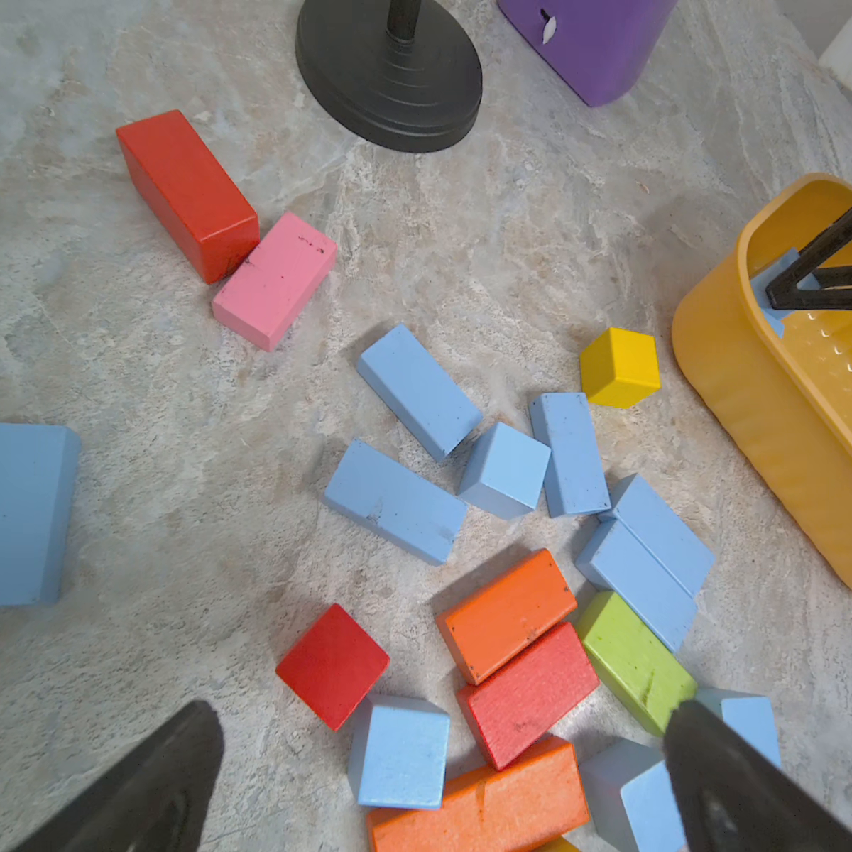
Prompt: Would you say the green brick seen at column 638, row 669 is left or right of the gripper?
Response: The answer is right.

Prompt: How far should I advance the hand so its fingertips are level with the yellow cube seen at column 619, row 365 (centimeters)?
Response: About 17.1 cm, forward only.

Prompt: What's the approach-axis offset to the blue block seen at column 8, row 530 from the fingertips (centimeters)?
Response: Still 6.8 cm.

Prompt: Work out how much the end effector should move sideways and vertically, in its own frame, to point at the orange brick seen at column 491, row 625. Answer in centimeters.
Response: The gripper should go 1.9 cm right and 6.6 cm down.

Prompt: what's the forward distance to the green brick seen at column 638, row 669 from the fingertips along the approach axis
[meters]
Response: 0.087 m forward.

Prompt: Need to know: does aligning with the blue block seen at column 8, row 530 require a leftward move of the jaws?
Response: yes

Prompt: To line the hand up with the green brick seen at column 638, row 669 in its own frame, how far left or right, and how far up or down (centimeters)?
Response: In gripper coordinates, pointing the fingers straight at the green brick seen at column 638, row 669 calls for a shift of 8.6 cm right and 9.5 cm down.

